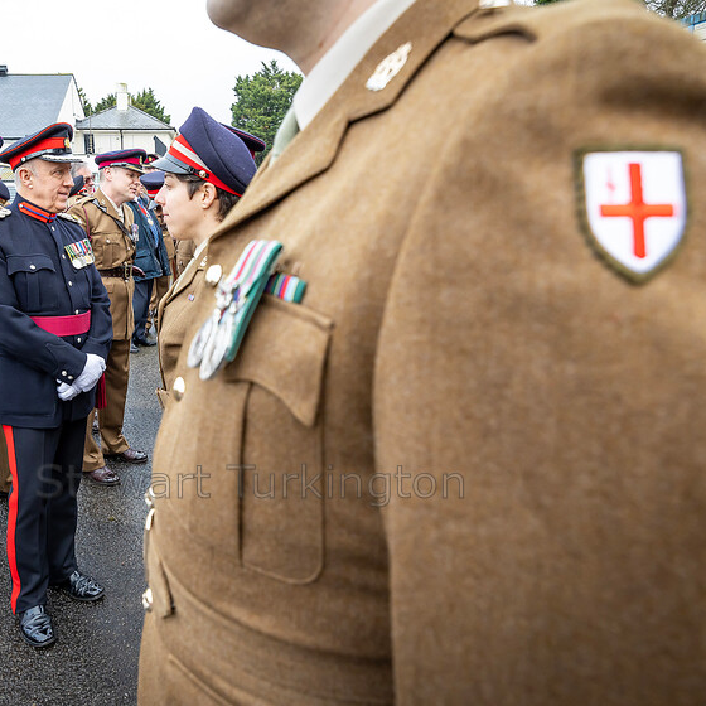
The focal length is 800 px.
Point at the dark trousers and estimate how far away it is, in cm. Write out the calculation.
Location: (42, 507)
Endpoints: (34, 605), (49, 429)
Size in the image = √((49 - 34)² + (605 - 429)²) = 177 px
Physical size ≈ 61.3 cm
Depth = focal length × physical size / size in the image = 800 × 61.3 / 177 = 277.1 cm
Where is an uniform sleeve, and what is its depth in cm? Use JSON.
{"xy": [13, 318], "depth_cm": 269.4}
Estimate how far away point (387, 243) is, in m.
0.979
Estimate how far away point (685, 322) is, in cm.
85.3
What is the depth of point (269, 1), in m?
1.163
